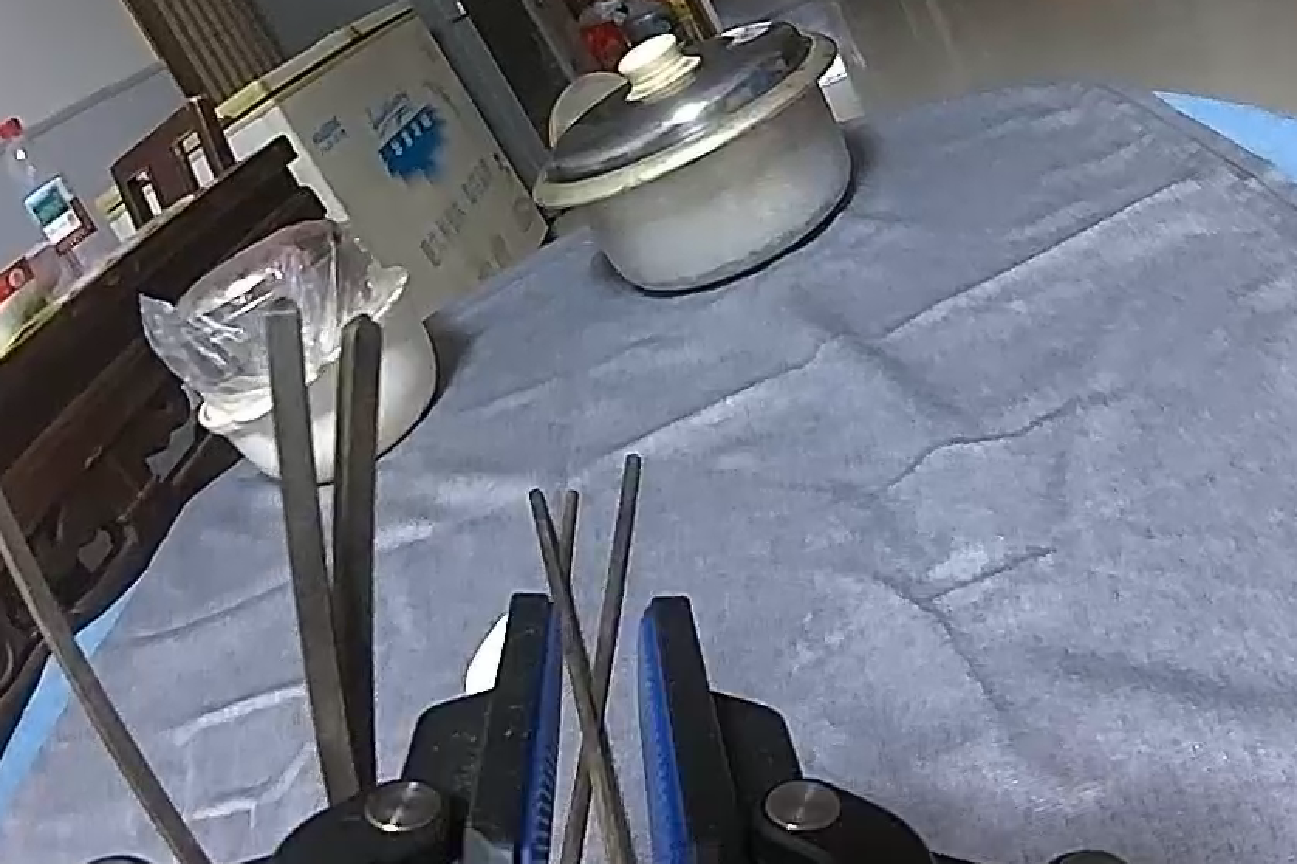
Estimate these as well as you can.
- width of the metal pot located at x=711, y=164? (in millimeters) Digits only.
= 199
